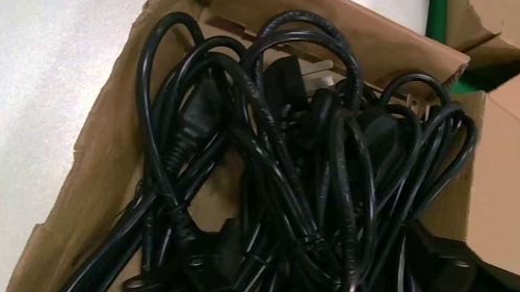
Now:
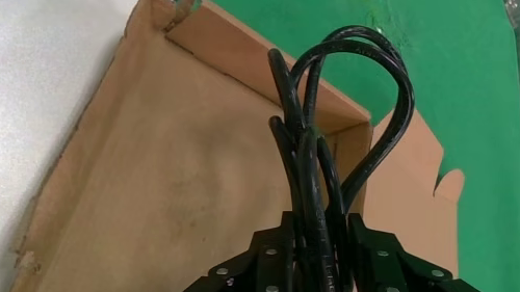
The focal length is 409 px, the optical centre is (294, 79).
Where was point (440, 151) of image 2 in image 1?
out of view
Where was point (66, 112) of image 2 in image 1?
out of view
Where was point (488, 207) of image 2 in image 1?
out of view
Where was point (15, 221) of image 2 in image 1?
out of view
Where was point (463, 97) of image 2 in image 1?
out of view
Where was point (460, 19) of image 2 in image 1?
out of view
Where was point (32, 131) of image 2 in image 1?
out of view
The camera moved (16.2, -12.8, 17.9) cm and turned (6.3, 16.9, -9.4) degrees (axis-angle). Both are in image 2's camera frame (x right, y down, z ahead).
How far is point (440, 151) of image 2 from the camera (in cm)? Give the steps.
Same point in image 1: out of view, so can't triangulate
Depth by eye: about 45.5 cm
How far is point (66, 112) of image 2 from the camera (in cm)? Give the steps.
Same point in image 1: out of view, so can't triangulate
Depth by eye: about 24.5 cm
